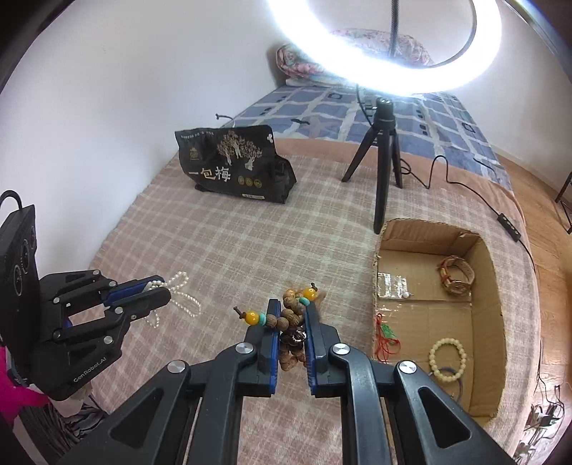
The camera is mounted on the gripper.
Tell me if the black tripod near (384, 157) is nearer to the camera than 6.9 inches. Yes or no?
No.
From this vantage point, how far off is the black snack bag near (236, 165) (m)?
Around 0.371 metres.
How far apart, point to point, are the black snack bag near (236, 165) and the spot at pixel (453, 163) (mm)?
Around 539 millimetres.
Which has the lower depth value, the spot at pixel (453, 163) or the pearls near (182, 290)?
The pearls near (182, 290).
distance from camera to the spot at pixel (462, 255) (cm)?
Around 26.3 centimetres.
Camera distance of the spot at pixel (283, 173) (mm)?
Around 363 millimetres.
